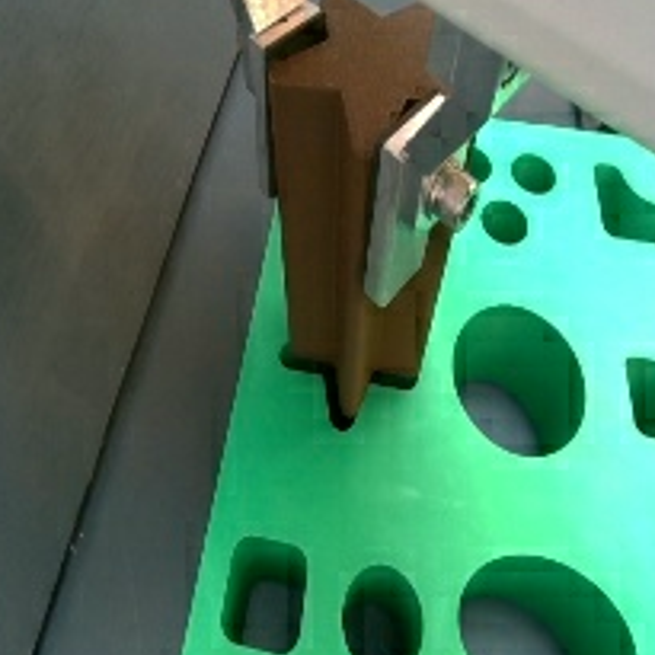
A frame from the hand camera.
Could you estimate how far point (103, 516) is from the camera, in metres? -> 0.223 metres
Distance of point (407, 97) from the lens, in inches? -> 4.9 inches
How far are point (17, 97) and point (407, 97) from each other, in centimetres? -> 20.2 centimetres
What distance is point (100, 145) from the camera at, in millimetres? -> 262 millimetres
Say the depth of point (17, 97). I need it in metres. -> 0.230 metres
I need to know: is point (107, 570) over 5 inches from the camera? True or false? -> true
